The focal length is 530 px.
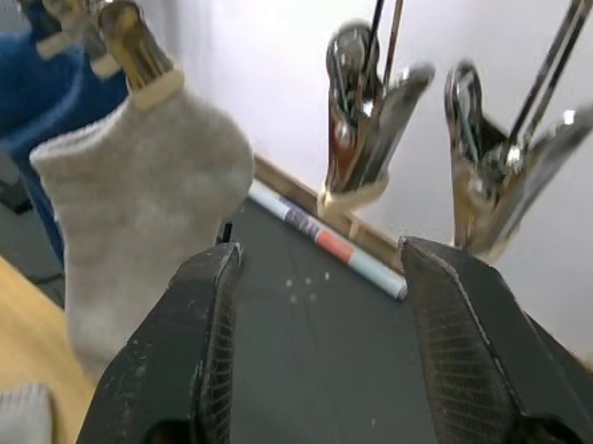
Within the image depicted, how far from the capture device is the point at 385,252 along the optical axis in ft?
3.81

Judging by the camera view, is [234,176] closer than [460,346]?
No

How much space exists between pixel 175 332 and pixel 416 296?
0.05 m

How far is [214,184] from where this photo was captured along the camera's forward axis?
24.0 centimetres

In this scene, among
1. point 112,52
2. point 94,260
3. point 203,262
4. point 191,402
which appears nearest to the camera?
point 191,402

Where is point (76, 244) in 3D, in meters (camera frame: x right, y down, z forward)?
(-0.099, 0.010, 0.228)

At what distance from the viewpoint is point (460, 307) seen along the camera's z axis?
7.5 cm

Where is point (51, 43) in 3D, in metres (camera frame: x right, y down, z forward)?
(-0.108, -0.079, 0.219)

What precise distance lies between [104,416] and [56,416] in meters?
0.26

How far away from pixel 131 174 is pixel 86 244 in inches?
1.61

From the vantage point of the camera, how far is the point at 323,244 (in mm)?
1211

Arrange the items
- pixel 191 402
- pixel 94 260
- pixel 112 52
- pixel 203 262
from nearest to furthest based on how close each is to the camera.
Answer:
pixel 191 402 < pixel 203 262 < pixel 112 52 < pixel 94 260

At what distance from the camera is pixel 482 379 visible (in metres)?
0.07

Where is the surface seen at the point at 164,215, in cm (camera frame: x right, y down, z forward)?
(-6.1, -0.3, 23.6)

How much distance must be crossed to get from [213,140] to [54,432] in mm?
181

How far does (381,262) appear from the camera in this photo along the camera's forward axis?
1171mm

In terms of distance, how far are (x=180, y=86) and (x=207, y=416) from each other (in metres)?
0.17

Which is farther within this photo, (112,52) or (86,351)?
(86,351)

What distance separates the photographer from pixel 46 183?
0.679 ft

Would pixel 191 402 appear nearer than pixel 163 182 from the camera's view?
Yes

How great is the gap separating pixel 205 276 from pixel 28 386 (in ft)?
0.82

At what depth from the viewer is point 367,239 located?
118.0 centimetres

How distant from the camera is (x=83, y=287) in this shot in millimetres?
241
